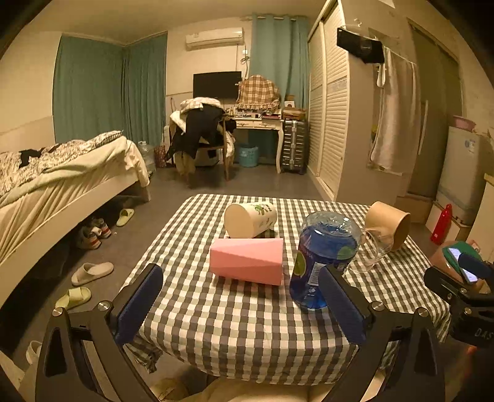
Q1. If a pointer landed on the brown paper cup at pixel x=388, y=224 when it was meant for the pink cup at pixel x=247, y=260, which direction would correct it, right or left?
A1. left

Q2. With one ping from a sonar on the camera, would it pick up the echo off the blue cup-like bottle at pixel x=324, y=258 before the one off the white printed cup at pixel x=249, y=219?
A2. yes

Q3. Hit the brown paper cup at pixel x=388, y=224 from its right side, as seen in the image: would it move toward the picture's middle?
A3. yes

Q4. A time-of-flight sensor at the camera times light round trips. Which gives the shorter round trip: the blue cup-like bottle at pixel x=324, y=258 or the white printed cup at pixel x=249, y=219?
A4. the blue cup-like bottle

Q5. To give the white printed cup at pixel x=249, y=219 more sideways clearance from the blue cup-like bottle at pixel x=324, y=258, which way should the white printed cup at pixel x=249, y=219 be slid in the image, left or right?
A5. left

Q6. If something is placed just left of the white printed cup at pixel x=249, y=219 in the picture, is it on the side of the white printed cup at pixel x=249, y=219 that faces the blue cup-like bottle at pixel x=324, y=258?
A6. no

